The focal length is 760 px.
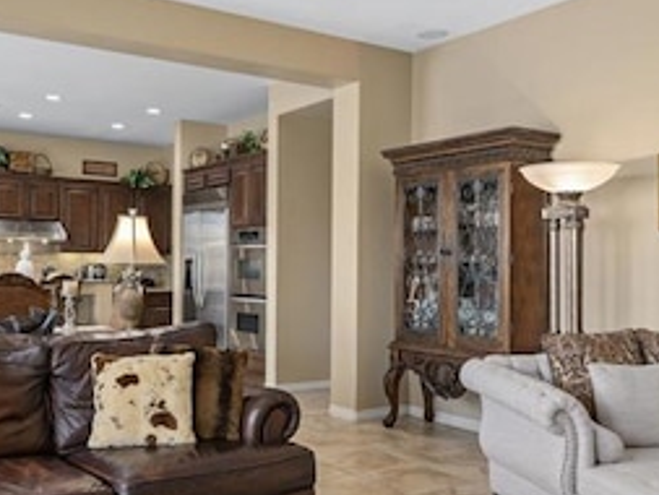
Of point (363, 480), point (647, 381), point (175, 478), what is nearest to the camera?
point (175, 478)

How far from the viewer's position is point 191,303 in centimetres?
831

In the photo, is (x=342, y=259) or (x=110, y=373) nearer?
(x=110, y=373)

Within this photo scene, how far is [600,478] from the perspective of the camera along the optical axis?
9.44ft

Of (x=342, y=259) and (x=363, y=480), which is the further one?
(x=342, y=259)

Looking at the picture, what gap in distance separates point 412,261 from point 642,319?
154 cm

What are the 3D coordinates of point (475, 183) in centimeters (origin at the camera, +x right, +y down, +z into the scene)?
(93, -41, 502)

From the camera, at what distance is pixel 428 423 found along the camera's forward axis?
561 cm

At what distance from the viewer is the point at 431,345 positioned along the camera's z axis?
524 cm

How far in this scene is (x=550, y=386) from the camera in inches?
129

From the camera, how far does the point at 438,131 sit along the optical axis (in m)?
5.83

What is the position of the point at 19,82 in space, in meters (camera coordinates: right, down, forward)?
(-2.76, -1.46, 6.61)

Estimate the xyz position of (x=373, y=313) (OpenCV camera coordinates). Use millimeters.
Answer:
(321, 511, 5850)

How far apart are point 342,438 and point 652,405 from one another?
90.5 inches

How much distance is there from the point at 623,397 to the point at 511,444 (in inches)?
20.2

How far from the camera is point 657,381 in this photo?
342 centimetres

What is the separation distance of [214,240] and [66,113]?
2.08 m

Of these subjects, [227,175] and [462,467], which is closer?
[462,467]

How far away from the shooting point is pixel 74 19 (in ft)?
14.1

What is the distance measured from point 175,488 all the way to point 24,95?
5398 millimetres

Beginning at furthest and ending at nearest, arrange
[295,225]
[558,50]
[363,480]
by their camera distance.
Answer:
1. [295,225]
2. [558,50]
3. [363,480]

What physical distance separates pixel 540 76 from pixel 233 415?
3.15 m

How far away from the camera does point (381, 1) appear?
4.81 meters
